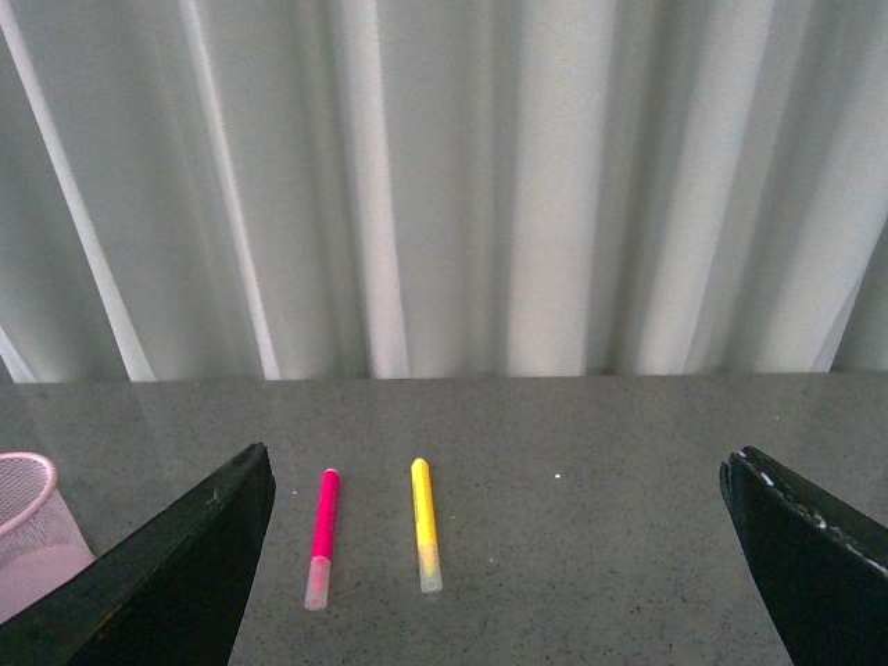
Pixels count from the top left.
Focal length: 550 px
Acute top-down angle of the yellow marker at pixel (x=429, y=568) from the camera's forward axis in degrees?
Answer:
5°
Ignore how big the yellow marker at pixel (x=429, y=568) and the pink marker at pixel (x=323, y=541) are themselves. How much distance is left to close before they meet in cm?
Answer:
6 cm
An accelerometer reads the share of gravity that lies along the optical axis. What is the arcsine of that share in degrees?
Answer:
28°
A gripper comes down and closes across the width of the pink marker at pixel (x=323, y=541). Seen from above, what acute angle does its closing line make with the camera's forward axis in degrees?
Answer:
85°
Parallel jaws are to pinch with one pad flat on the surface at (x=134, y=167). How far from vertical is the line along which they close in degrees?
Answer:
87°
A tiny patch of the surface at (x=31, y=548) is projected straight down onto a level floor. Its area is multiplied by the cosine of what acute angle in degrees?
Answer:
77°
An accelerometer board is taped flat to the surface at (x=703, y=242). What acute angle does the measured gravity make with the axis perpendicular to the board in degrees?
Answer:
85°
